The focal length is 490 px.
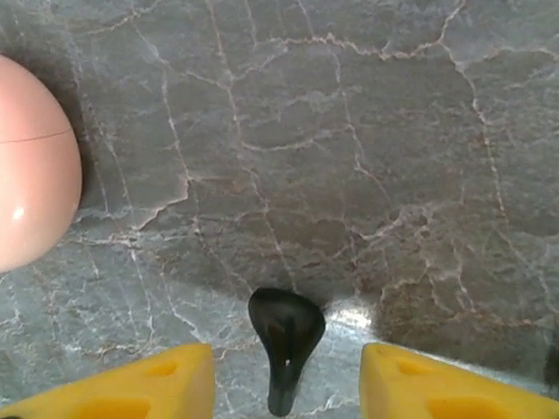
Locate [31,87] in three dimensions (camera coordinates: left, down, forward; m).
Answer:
(0.050, -0.025, 0.096)

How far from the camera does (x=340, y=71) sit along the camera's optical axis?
0.088m

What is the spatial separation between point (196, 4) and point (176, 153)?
0.101 ft

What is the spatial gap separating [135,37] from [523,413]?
9.4 cm

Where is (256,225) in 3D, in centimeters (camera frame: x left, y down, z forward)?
(0.5, 0.3, 10.3)

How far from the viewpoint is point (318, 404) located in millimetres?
113

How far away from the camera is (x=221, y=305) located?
0.112 m

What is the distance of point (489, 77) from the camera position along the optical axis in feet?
0.265

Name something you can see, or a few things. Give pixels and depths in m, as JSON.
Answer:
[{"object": "small black stemmed earbud", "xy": [283, 338], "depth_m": 0.098}, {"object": "grey marbled tabletop", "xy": [380, 76], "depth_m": 0.086}]

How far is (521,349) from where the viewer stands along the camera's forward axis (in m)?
0.095

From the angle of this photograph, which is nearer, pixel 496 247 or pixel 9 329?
pixel 496 247

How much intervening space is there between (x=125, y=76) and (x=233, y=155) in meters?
0.028

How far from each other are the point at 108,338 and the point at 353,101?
0.282 ft

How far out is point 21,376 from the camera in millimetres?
140

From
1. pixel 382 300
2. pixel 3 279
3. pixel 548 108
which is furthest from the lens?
pixel 3 279

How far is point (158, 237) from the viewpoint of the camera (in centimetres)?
11.1

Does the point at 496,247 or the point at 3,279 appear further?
the point at 3,279

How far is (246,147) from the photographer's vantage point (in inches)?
3.85
